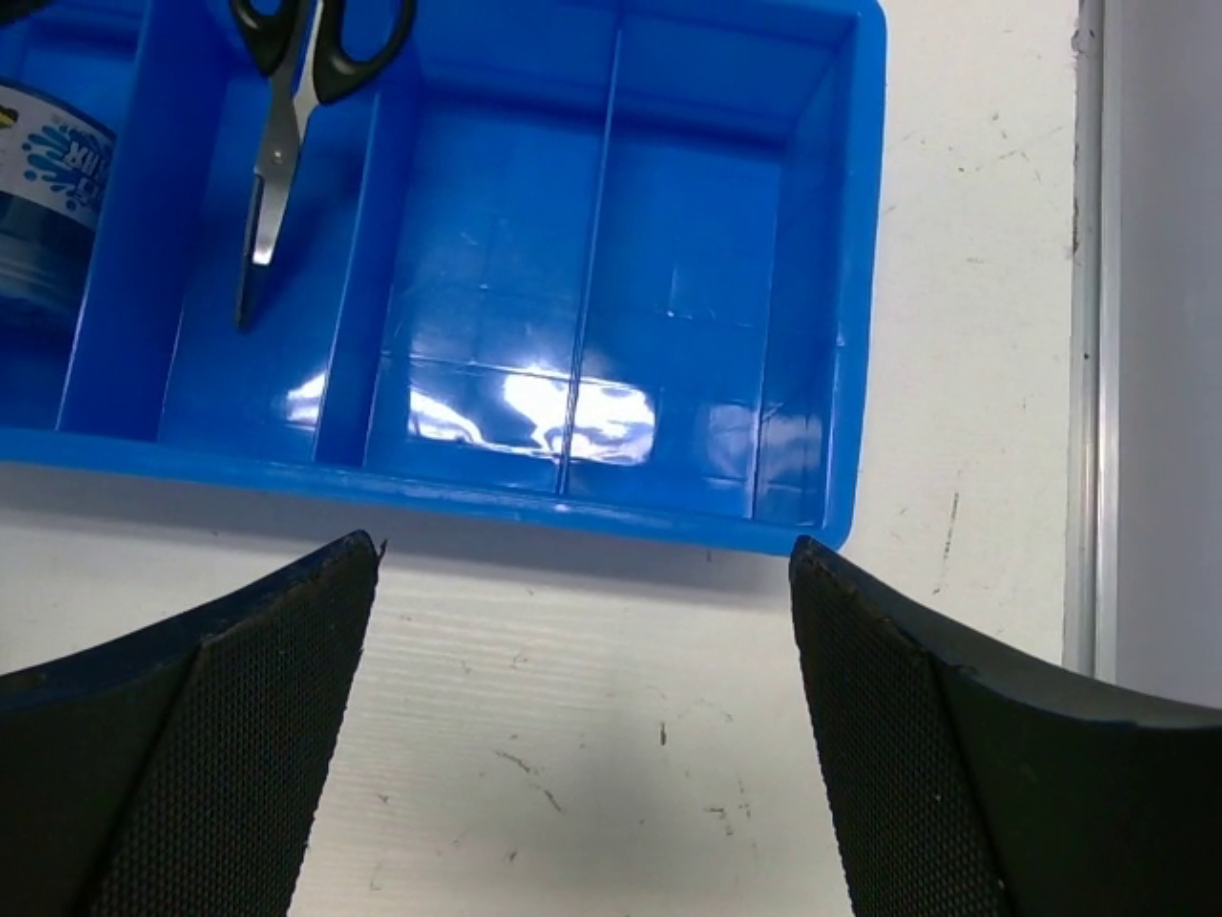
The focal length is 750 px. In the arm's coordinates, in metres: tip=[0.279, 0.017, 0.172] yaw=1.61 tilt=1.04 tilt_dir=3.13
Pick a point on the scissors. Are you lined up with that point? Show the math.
Scissors: pixel (287, 109)
Going straight down, the gripper lands at: (564, 570)
Gap right in the image ≈ -0.102 m
Gap up in the image ≈ 0.158 m
Image right, in the arm's axes = (cos(yaw), sin(yaw)) = (cos(1.61), sin(1.61)) = (-0.039, 0.999)
Image up, in the arm's axes = (-sin(yaw), cos(yaw)) = (-0.999, -0.039)
Move = gap right · image right + gap up · image up = -0.102 · (-0.039, 0.999) + 0.158 · (-0.999, -0.039) = (-0.154, -0.108) m
New position = tip + move = (0.279, 0.017) + (-0.154, -0.108) = (0.125, -0.091) m
Distance to move = √((-0.154)² + (-0.108)²) = 0.188 m
Lined up (within 0.02 m)? 0.188 ≥ 0.02, so no
